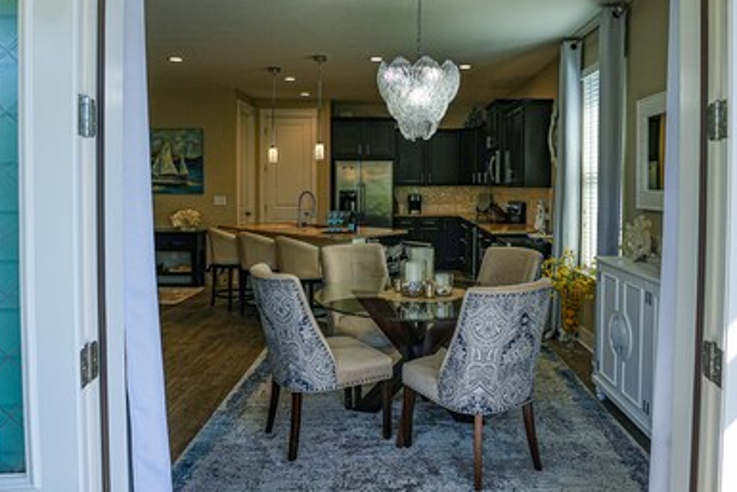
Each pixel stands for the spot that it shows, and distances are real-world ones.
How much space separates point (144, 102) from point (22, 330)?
0.69 meters

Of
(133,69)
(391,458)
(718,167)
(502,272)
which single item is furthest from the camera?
(502,272)

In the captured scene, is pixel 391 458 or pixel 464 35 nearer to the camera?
pixel 391 458

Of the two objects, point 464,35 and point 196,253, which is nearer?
point 464,35

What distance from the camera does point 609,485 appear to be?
107 inches

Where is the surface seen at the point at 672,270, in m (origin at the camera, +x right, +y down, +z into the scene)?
(0.91, 0.07, 1.68)

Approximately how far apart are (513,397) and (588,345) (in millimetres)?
2503

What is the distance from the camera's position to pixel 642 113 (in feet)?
12.7

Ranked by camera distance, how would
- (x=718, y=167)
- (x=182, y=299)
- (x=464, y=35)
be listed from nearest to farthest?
(x=718, y=167) < (x=464, y=35) < (x=182, y=299)

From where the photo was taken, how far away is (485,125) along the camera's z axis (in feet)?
26.7

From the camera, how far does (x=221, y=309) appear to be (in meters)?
6.81

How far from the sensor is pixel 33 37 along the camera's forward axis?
4.37 feet

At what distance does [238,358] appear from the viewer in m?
4.87

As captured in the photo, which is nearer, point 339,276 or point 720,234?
point 720,234

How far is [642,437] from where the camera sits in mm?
3218

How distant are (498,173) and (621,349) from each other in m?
4.17

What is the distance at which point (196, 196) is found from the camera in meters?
8.72

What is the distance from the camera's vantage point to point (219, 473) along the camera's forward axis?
295cm

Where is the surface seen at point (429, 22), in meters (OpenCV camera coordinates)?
(0.53, -1.91, 4.73)

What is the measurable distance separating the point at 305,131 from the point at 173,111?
2.12m

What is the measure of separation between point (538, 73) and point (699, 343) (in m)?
6.01

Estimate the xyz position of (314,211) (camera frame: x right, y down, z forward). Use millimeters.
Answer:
(-849, -588, 9480)

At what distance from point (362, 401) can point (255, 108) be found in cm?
693
